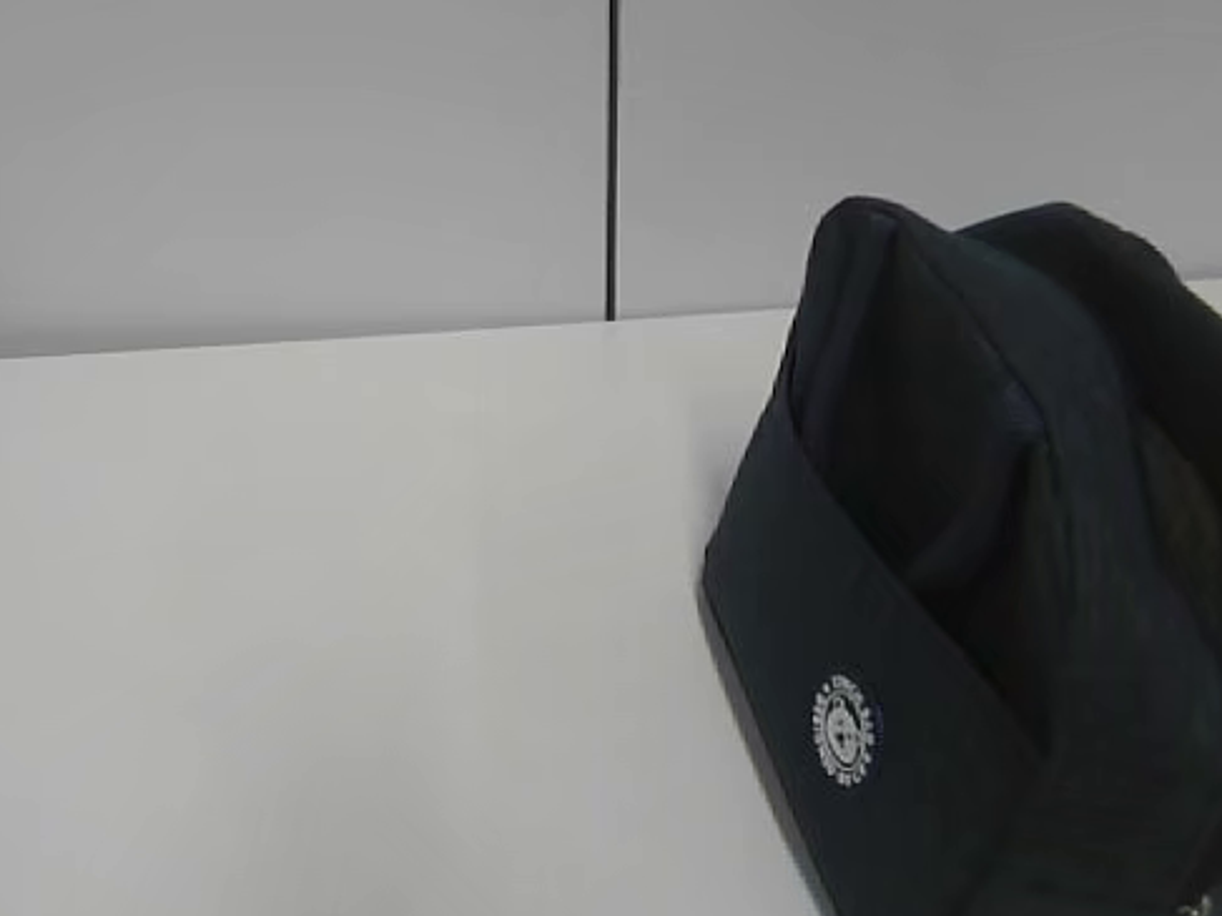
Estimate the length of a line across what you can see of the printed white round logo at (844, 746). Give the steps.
Real size ≈ 3.4 cm
Edges: (844, 676), (844, 786)
Apparent size = 786 − 676 = 110 px
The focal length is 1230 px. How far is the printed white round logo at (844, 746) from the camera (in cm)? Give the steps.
Depth = focal length × real size / apparent size = 1230 × 3.4 / 110 = 38.0 cm
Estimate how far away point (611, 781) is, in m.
0.441
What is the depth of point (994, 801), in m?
0.319
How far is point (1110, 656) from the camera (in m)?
0.293
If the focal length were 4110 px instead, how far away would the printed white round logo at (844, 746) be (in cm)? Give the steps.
Depth = focal length × real size / apparent size = 4110 × 3.4 / 110 = 127.0 cm
